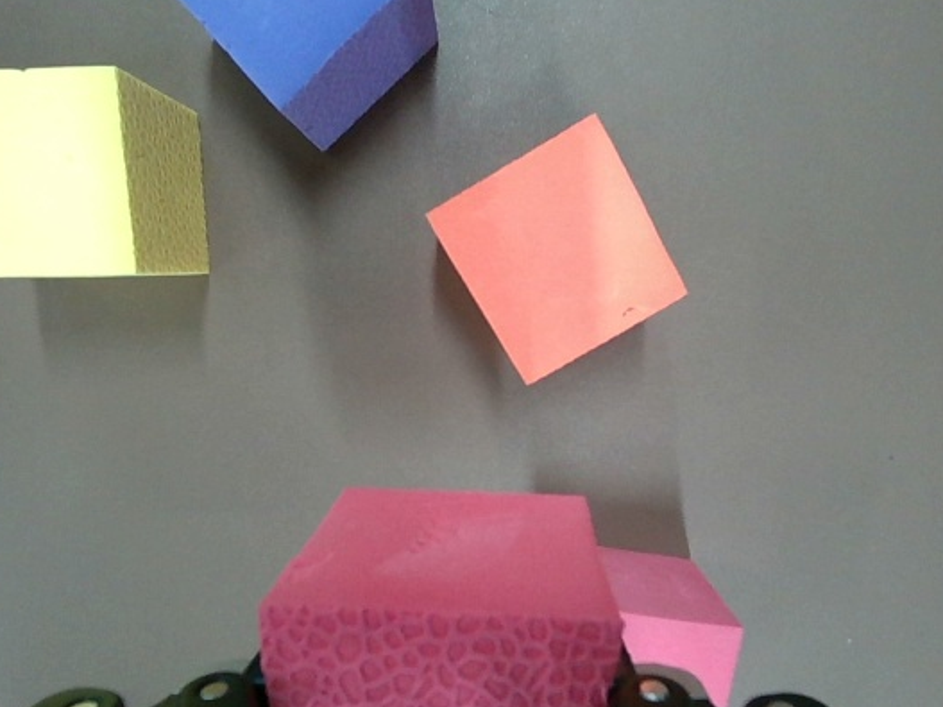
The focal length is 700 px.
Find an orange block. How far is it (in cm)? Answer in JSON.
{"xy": [555, 247], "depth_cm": 21.3}
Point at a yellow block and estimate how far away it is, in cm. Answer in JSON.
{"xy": [58, 170], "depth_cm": 20.5}
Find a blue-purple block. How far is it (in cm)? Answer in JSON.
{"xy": [324, 27], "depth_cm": 20.1}
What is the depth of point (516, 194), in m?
0.210
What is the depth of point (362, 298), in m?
0.273
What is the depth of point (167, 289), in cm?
27.0
